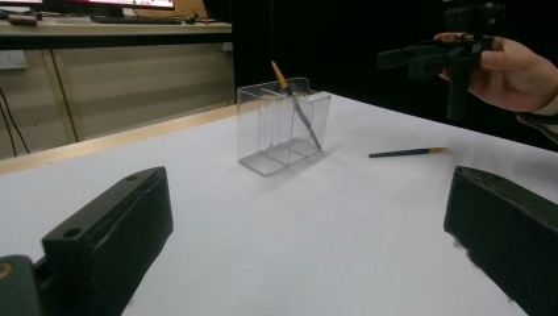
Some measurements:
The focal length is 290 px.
(1) What's the distance from my viewpoint to point (25, 119)? Roughly is fine.
Solution: 117 centimeters
(2) Quick check: how far is point (499, 166) from point (25, 119)? Roughly is fine.
Solution: 158 centimeters
(3) Can you tell how far point (499, 166) is from the camera? Roughly is fine.
Solution: 43 centimeters
